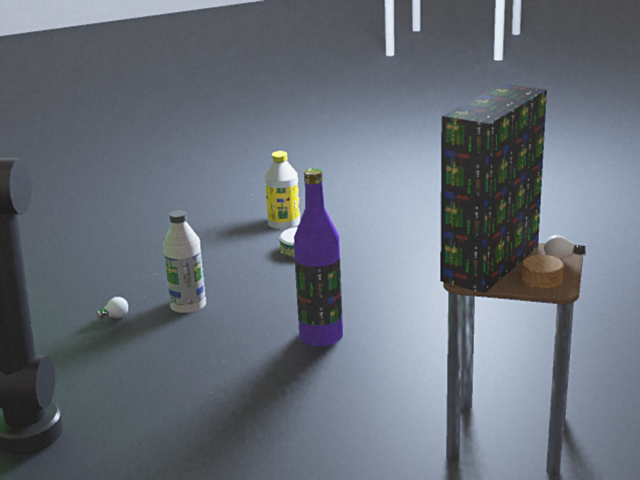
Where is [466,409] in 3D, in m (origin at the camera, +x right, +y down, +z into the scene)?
(0.220, 0.254, 1.466)

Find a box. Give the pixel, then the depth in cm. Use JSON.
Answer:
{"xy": [491, 185], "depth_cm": 116.9}

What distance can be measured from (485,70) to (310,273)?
1794 mm

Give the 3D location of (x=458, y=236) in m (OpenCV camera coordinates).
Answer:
(0.172, -0.004, 1.213)

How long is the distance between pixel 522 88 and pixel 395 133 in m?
1.401

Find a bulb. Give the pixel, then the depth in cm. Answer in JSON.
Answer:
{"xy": [562, 247], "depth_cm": 127.7}

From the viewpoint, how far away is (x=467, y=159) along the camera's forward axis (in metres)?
1.164

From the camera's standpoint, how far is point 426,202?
2202mm

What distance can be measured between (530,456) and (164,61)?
2.475m

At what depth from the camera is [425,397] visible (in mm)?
1500

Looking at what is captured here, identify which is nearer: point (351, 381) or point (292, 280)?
point (351, 381)

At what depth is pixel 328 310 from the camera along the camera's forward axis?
1627 mm

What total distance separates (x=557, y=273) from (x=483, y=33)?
259.3cm

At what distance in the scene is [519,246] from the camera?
4.201 ft

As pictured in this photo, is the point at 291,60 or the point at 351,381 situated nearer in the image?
the point at 351,381

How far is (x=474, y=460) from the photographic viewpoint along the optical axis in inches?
53.36

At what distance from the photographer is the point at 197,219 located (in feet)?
7.122

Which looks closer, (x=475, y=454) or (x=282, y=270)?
(x=475, y=454)

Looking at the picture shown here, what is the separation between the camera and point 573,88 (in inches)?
116.60
